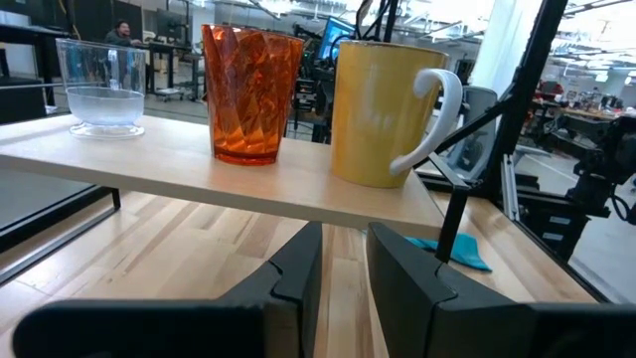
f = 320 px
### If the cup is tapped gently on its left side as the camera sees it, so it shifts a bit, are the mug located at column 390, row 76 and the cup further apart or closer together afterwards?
closer together

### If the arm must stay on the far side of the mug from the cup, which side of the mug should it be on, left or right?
right

